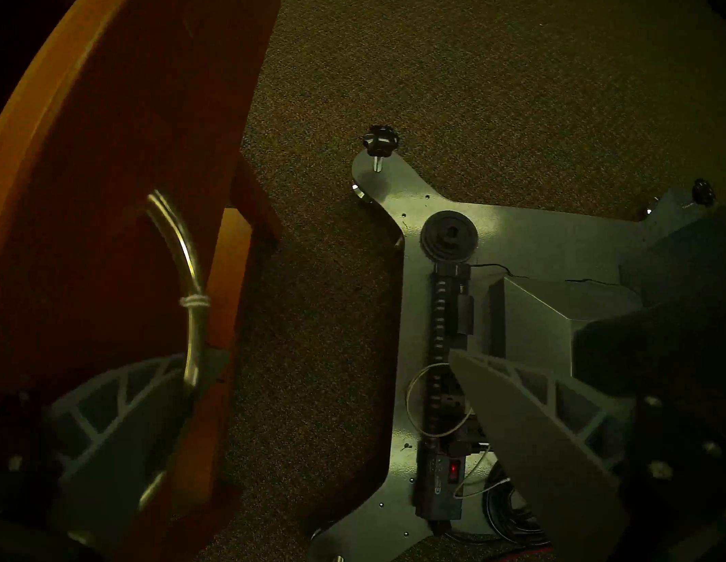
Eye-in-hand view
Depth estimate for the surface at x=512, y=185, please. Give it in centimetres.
71.3 cm
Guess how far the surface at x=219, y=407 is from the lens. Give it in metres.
0.492 m
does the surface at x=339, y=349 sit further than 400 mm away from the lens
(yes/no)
yes
